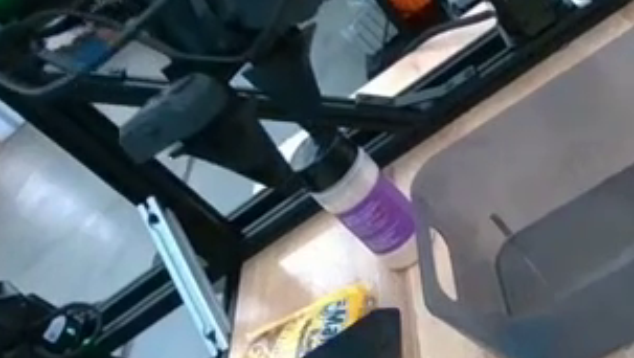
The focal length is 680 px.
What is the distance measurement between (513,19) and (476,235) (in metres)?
0.214

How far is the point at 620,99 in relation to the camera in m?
0.392

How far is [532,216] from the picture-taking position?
432 mm

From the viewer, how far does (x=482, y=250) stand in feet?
1.417

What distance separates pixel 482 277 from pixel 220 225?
1.050 feet

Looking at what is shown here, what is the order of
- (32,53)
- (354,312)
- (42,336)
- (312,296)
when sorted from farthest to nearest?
(42,336), (312,296), (354,312), (32,53)

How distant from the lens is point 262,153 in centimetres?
42.1

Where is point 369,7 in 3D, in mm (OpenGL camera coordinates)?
(226, 696, -2811)

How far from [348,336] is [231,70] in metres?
0.332

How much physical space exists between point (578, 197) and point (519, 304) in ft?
0.272

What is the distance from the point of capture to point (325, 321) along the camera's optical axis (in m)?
0.462

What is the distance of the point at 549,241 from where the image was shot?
407mm

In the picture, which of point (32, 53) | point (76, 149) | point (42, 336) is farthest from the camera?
point (42, 336)

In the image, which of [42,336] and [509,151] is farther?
[42,336]

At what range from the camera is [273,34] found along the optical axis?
403mm

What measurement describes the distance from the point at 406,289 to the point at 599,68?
202mm

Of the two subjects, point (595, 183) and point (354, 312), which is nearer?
point (595, 183)

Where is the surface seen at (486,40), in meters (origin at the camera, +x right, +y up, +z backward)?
(0.153, 0.124, -0.596)

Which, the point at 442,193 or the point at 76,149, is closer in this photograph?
the point at 442,193

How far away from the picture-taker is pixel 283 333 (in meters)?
0.486

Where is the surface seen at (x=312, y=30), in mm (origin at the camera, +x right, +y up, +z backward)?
(0, 97, -461)

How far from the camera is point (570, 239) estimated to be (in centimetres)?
39.7

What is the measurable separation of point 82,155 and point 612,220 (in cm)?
43.9
